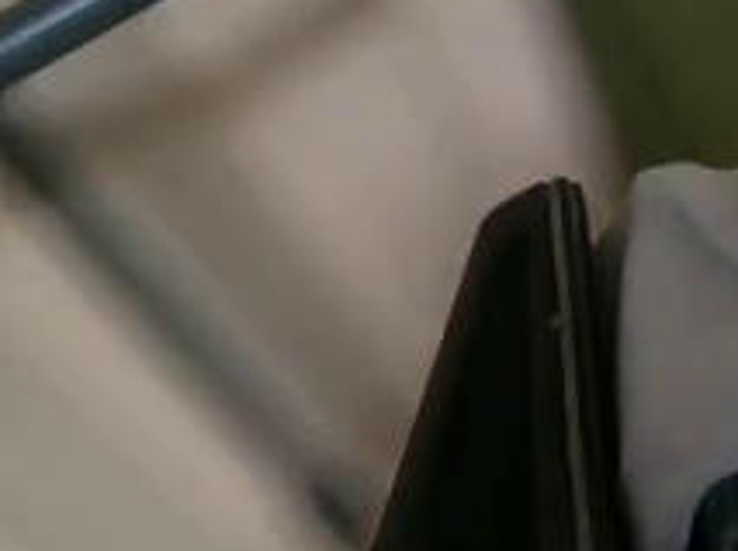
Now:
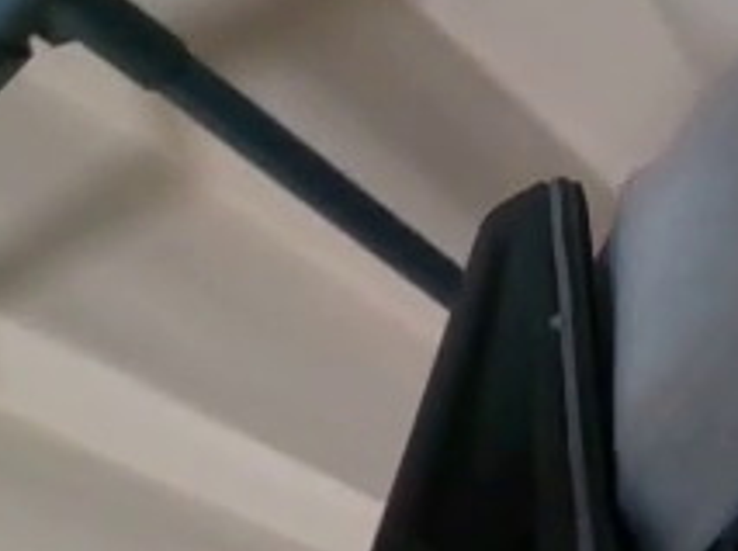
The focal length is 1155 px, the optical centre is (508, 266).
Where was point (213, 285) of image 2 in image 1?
out of view
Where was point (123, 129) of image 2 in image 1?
out of view
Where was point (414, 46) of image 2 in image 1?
[234, 176]
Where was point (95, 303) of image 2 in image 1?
out of view
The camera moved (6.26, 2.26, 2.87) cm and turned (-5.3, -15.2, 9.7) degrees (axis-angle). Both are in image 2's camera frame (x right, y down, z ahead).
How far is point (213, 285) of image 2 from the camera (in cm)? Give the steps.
In image 1: out of view, so can't triangulate
Depth by eye ≈ 69.7 cm
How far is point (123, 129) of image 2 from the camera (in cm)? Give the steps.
In image 1: out of view, so can't triangulate
Depth by eye ≈ 64.8 cm
